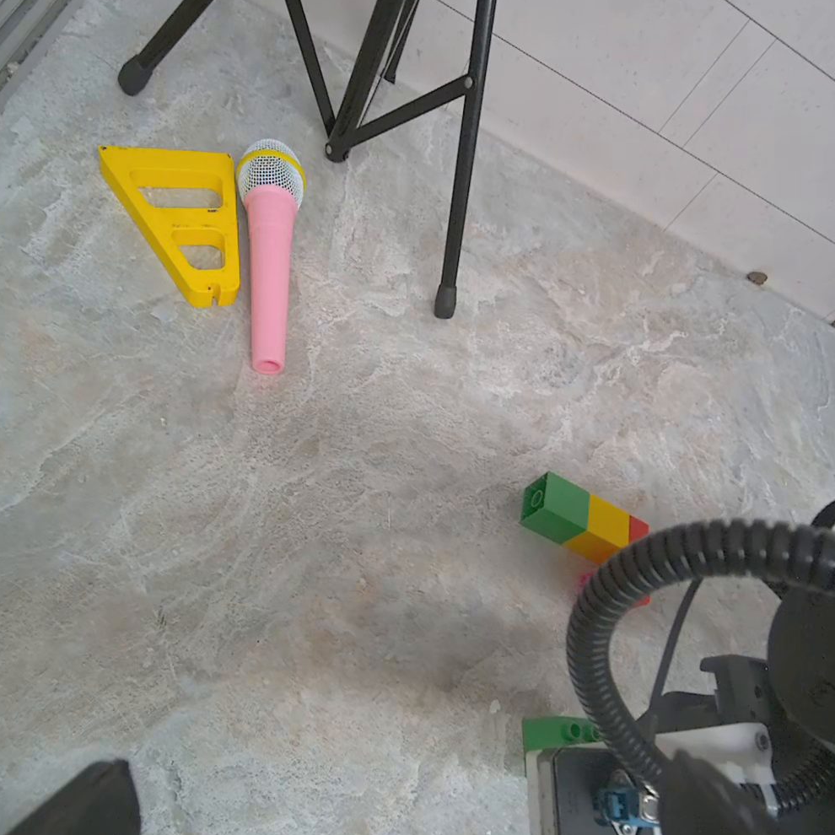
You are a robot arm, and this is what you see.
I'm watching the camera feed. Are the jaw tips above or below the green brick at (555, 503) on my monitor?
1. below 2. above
1. below
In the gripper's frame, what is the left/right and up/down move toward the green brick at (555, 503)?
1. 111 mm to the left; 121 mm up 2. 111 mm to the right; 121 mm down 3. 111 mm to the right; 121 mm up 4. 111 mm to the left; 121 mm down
2. 111 mm to the right; 121 mm down
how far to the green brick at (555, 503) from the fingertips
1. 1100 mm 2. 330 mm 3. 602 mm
2. 330 mm
